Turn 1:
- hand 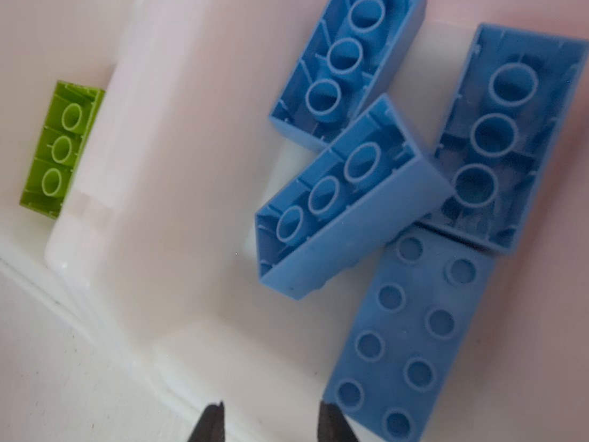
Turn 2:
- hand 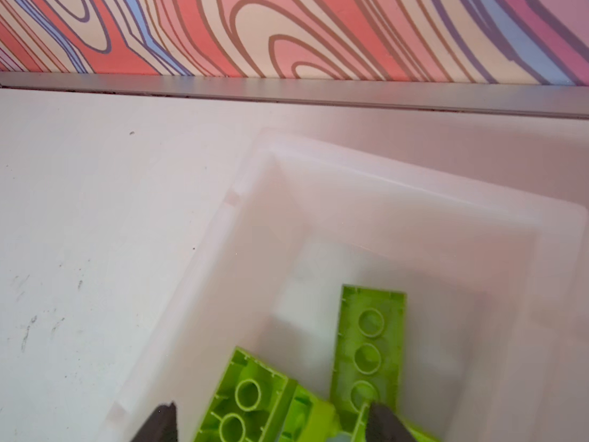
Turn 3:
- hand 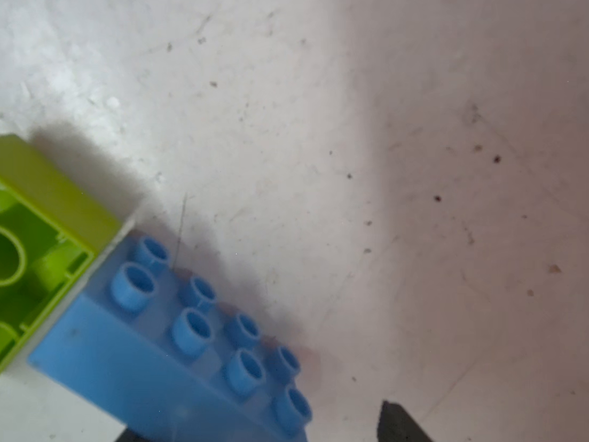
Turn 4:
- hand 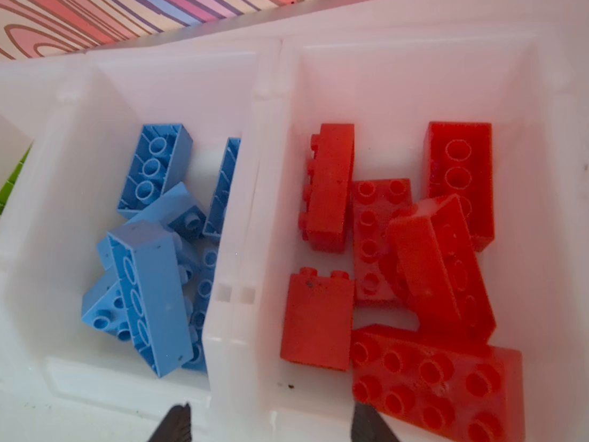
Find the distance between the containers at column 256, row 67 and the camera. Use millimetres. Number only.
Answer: 189
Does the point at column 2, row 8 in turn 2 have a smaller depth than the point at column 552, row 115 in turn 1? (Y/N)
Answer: N
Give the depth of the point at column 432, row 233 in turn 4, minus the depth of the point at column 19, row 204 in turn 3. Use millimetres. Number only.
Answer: 77
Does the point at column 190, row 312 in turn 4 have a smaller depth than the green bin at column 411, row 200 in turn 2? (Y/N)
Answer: N
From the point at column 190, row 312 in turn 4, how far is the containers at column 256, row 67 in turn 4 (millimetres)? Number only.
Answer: 127
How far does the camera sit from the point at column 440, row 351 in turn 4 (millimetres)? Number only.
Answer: 145
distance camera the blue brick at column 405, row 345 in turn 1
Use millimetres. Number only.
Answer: 117
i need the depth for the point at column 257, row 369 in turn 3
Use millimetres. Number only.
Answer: 87
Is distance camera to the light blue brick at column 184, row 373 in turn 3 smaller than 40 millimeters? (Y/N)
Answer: N
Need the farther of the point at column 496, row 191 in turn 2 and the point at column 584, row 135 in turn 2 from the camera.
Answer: point at column 584, row 135 in turn 2
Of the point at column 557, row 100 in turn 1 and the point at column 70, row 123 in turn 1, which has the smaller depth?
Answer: point at column 557, row 100 in turn 1
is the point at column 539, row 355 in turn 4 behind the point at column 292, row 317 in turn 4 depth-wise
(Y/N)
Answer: N
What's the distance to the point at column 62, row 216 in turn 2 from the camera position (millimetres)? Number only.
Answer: 289
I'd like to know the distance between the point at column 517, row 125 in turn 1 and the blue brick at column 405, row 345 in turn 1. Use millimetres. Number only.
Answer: 74
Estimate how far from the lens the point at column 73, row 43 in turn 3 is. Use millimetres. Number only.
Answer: 79
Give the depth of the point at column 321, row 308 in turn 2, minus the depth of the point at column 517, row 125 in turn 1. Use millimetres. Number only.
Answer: 83
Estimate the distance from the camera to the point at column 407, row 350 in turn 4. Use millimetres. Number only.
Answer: 154
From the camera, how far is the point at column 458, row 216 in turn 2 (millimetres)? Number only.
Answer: 132
